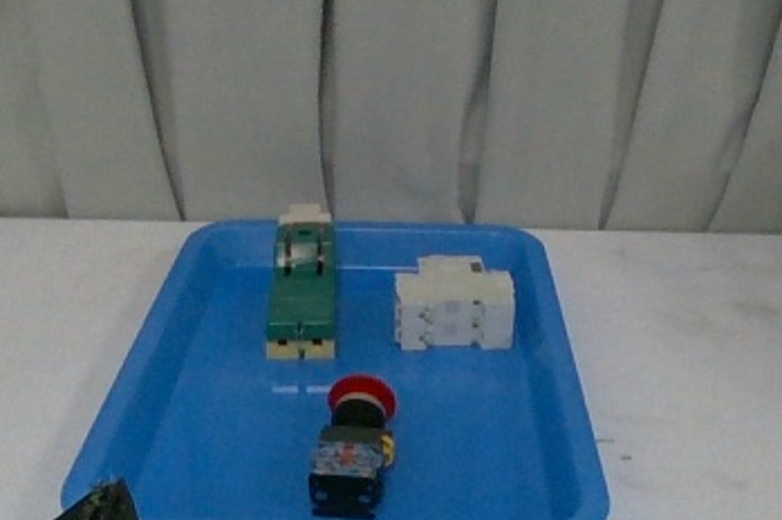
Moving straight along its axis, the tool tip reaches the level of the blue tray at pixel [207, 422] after 0.35 metres.
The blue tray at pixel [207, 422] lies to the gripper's left.
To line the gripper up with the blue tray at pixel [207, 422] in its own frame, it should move 0.12 metres left and 0.25 metres down.
